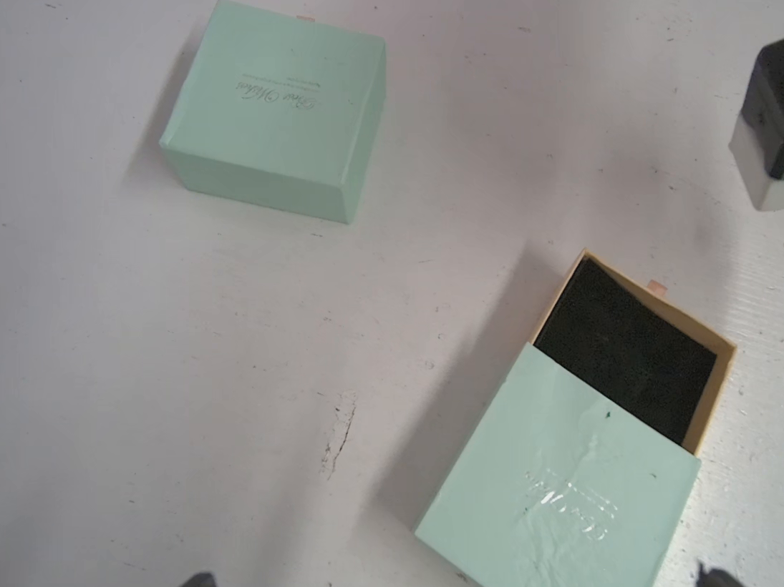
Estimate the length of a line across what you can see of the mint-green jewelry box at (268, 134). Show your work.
Real size ≈ 9.6 cm
Opposite edges: (252, 202), (296, 18)
Apparent size = sqrt((296 - 252)^2 + (202 - 18)^2) = 189 px
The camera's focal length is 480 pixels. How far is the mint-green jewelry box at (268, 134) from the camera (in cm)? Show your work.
Depth = focal length * real size / apparent size = 480 * 9.6 / 189 = 24.4 cm
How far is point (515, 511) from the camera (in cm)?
19.2
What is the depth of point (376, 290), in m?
0.254
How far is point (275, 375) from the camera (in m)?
0.236
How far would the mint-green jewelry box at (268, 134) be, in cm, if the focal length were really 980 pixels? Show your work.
Depth = focal length * real size / apparent size = 980 * 9.6 / 189 = 49.8 cm
